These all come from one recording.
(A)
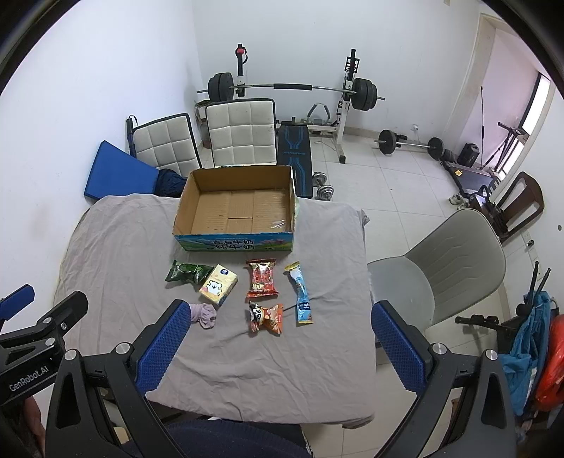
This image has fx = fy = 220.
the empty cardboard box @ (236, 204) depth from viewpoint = 71.1 cm
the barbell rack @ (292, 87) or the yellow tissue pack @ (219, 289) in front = the yellow tissue pack
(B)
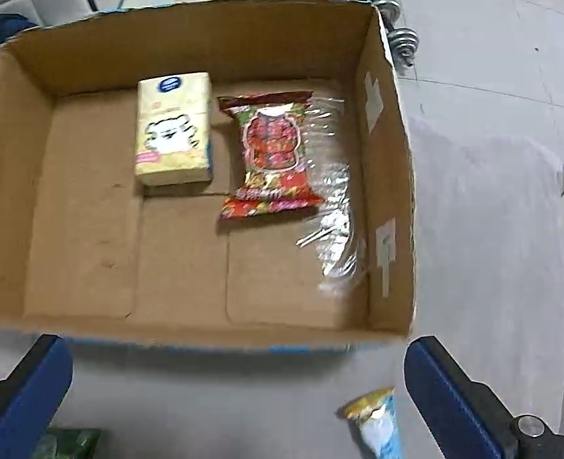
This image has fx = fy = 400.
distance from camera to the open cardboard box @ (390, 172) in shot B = 27.5 cm
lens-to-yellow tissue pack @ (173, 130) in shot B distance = 31.4 cm
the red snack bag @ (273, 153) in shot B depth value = 32.2 cm
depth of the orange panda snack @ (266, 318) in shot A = 47.9 cm
